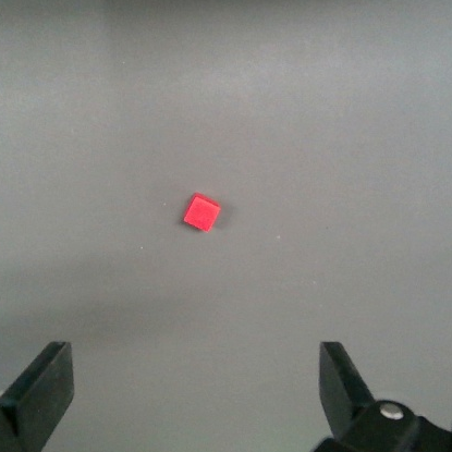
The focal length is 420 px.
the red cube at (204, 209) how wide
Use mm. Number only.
38
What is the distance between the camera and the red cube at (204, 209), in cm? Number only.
54.7
